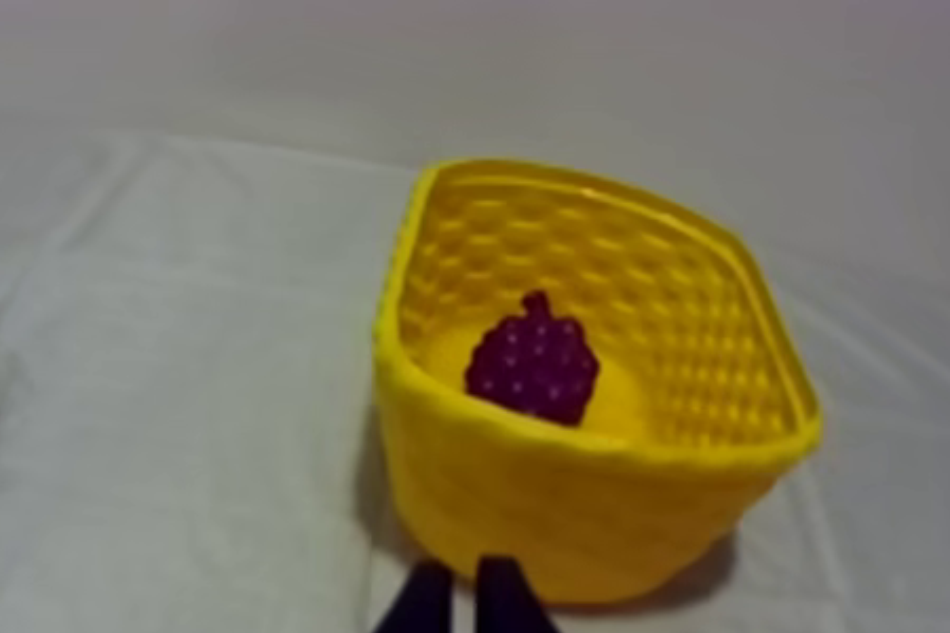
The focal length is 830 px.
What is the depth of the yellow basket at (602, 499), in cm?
30.3
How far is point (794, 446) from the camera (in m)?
0.292
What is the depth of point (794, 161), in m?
0.627
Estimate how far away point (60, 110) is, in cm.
59.1
